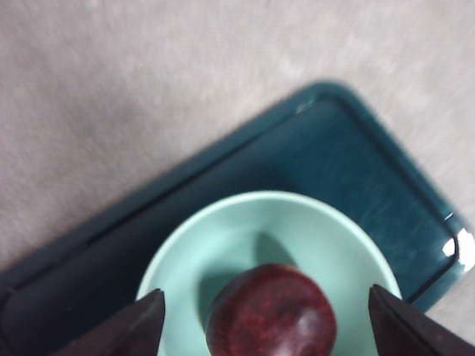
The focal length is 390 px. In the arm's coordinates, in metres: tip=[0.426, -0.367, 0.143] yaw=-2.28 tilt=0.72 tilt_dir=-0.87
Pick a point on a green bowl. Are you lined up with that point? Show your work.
Green bowl: pixel (347, 256)
Going straight down, the gripper lands at: (253, 312)
Error right in the image ≈ 0.050 m
Error up in the image ≈ 0.030 m
Image right, in the arm's axes = (cos(yaw), sin(yaw)) = (cos(-2.28), sin(-2.28)) = (-0.651, -0.759)
Image up, in the arm's axes = (-sin(yaw), cos(yaw)) = (0.759, -0.651)
Move = error right × image right + error up × image up = 0.050 × (-0.651, -0.759) + 0.030 × (0.759, -0.651) = (-0.010, -0.057) m
New position = tip + move = (0.426, -0.367) + (-0.010, -0.057) = (0.416, -0.424) m
Distance to move = √((-0.010)² + (-0.057)²) = 0.058 m
Lined up (within 0.02 m)? 0.058 ≥ 0.02, so no
